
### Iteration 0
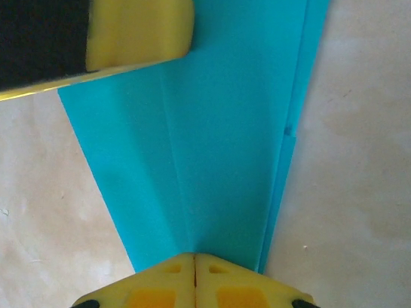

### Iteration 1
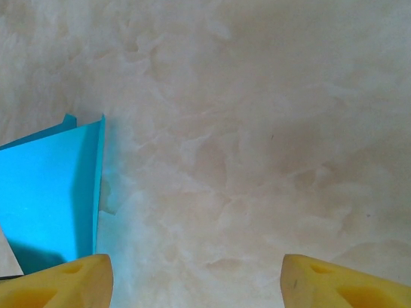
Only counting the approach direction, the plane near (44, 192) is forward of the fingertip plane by 9.6 centimetres.
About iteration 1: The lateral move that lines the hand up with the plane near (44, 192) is 9.9 centimetres left.
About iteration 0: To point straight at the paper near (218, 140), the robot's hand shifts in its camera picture up.
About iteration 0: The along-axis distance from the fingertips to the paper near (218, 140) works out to 1.2 centimetres.
